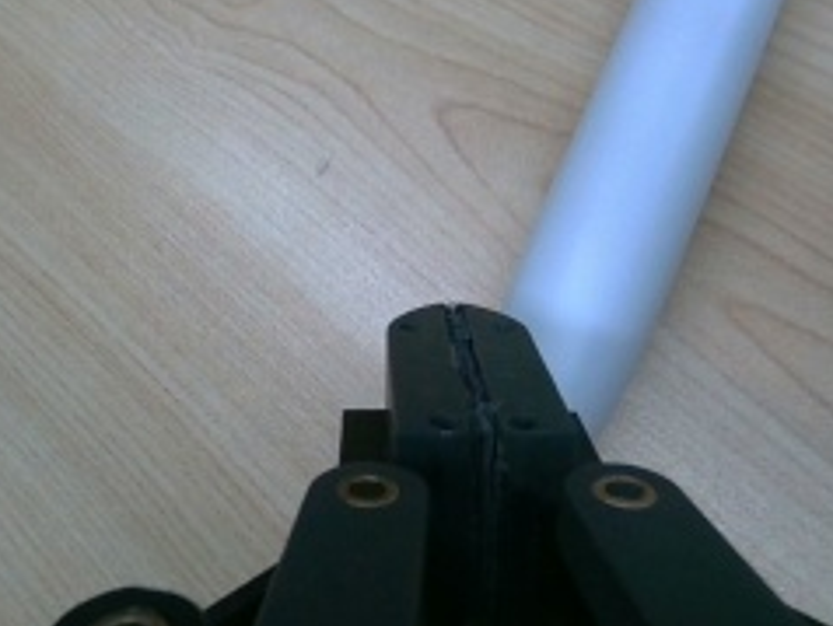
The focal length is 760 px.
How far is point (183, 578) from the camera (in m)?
0.130
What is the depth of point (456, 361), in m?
0.092
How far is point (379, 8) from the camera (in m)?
0.168
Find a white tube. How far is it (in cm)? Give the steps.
Position in the image: (663, 145)
Opposite edges: (582, 118), (716, 170)
Size in pixels = sqrt((716 - 582)^2 + (170 - 118)^2) = 144 px
True size: about 2.5 cm
Depth = focal length * true size / size in pixels = 760 * 2.5 / 144 = 13.2 cm
